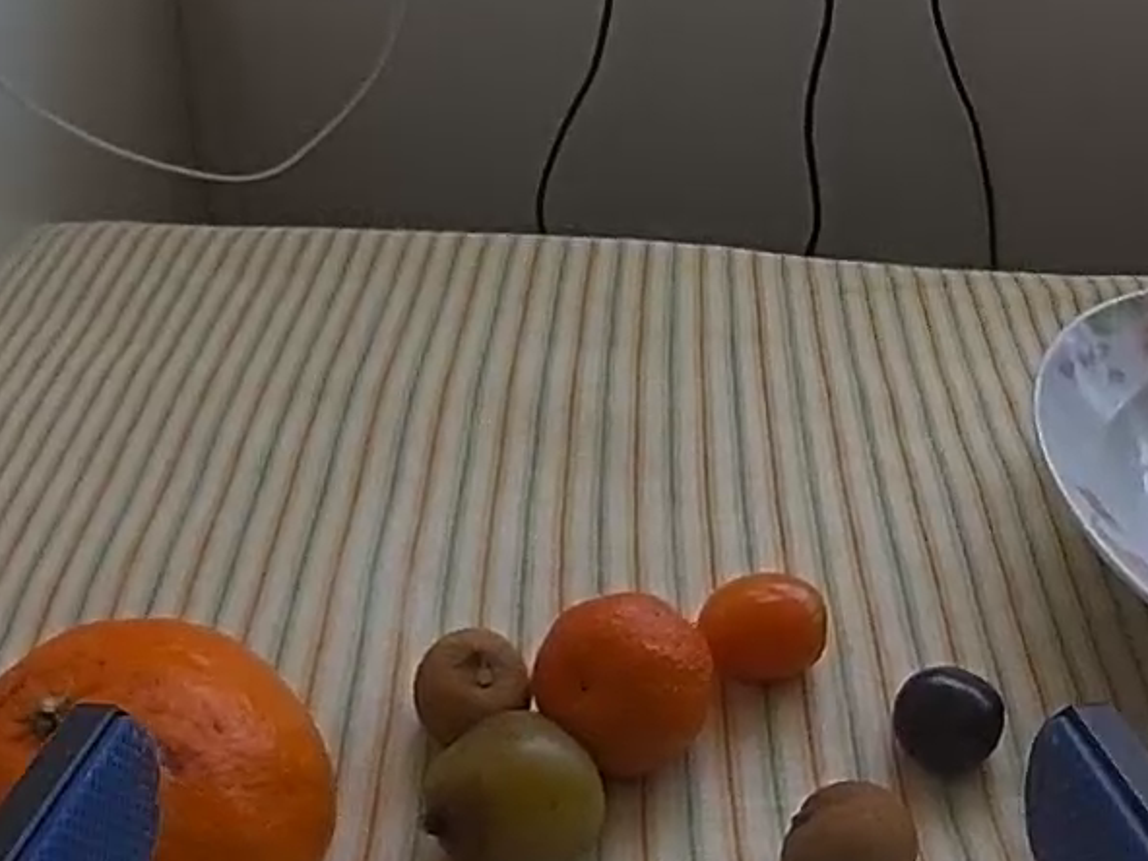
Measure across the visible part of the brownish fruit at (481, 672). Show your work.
Physical size: about 2.5 cm
Edges: (414, 705), (521, 654)
Apparent size = sqrt((521 - 414)^2 + (705 - 654)^2) = 119 px
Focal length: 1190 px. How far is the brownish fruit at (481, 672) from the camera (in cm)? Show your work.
Distance from the camera = focal length * physical size / apparent size = 1190 * 2.5 / 119 = 25.0 cm
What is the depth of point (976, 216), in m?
0.576
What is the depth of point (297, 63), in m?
0.557
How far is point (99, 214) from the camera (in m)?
0.496
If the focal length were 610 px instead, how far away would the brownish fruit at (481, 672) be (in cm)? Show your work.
Distance from the camera = focal length * physical size / apparent size = 610 * 2.5 / 119 = 12.8 cm
